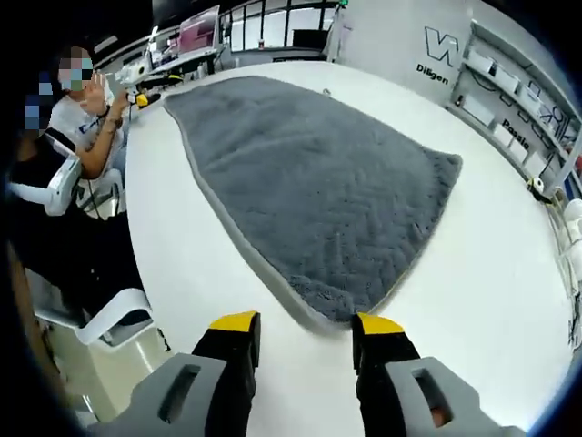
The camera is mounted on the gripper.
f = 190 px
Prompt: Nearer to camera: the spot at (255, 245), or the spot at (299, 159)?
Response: the spot at (255, 245)

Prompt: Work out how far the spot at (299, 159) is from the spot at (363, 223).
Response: about 10.7 cm

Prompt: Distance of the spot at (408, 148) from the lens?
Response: about 25.6 cm

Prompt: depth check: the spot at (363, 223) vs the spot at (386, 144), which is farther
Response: the spot at (386, 144)

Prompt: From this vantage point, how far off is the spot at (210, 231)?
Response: about 16.2 cm

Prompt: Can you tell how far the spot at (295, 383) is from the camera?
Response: about 10.0 cm

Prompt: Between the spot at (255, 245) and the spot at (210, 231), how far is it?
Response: about 4.6 cm

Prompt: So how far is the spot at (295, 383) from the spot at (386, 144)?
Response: about 30.7 cm

